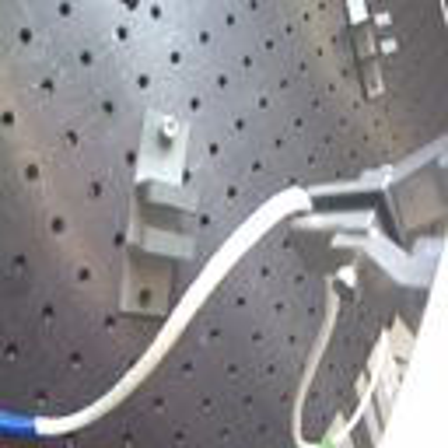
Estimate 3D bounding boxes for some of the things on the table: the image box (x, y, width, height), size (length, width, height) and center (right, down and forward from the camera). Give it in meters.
gray plastic bracket: [119, 108, 81, 210], [0.085, 0.029, 0.028], [-0.033, -0.004, 0.193] m

